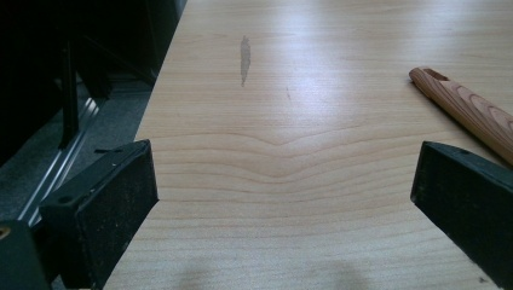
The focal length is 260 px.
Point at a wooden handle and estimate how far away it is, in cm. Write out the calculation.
Position in the image: (485, 120)
Opposite edges: (459, 121), (479, 96)
Size in pixels = √((479 − 459)² + (121 − 96)²) = 32 px
Real size ≈ 2.1 cm
Distance = focal length × real size ÷ size in pixels = 260 × 2.1 ÷ 32 = 17.1 cm
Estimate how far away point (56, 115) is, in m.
1.314
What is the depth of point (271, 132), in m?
0.172
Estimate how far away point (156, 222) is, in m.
0.129
